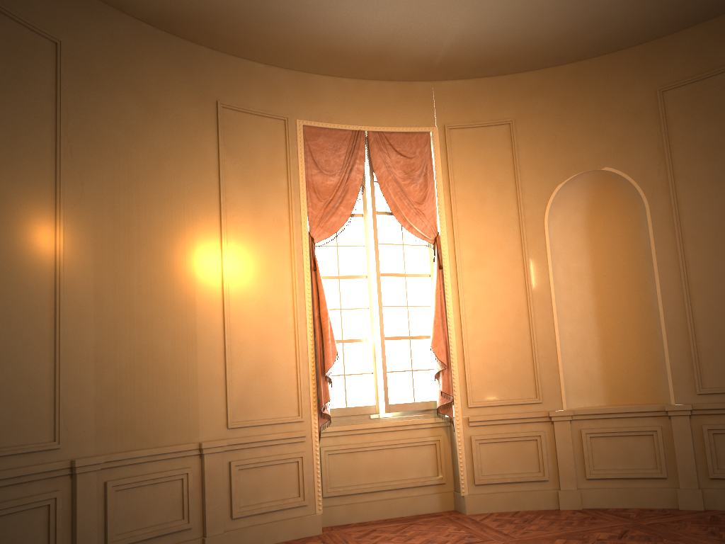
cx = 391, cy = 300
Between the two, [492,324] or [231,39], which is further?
[492,324]

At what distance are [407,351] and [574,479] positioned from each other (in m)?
1.93

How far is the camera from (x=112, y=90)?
4.76m

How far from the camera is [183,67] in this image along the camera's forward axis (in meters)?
5.31

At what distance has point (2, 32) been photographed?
4.00 meters

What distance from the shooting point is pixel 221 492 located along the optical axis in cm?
494

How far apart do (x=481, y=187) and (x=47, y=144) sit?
3787mm

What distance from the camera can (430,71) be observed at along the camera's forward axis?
20.4ft

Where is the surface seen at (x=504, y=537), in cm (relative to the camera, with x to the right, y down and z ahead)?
(87, 183, 485)

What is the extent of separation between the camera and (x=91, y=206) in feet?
14.7

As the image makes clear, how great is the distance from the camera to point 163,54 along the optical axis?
517 cm

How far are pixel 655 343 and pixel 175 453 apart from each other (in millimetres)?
4330

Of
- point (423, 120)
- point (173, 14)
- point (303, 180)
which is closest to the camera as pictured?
point (173, 14)

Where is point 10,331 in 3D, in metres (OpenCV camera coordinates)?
(-2.32, 0.18, 3.82)

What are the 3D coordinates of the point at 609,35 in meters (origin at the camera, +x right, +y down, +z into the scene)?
(2.00, -2.43, 5.77)

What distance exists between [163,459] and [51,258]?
5.40ft

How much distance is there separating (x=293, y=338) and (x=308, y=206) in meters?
1.25

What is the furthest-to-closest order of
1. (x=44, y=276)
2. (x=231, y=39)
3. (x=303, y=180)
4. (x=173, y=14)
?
(x=303, y=180)
(x=231, y=39)
(x=173, y=14)
(x=44, y=276)

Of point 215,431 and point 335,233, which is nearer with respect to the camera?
point 215,431

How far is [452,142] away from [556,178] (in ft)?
3.55

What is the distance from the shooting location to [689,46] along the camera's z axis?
18.7 ft

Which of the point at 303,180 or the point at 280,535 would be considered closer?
the point at 280,535

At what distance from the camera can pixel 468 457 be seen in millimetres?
5889
